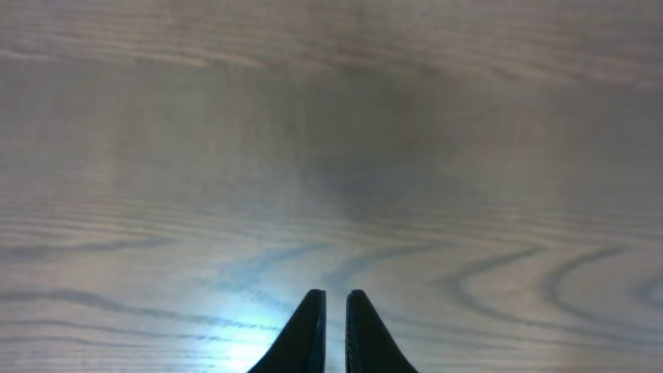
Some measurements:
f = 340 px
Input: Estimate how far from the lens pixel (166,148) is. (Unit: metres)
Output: 0.333
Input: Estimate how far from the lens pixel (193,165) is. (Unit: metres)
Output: 0.331
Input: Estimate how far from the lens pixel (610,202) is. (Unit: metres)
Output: 0.340
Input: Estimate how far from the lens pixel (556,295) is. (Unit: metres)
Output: 0.322
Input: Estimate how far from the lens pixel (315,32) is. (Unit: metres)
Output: 0.360
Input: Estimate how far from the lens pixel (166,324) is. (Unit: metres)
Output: 0.305
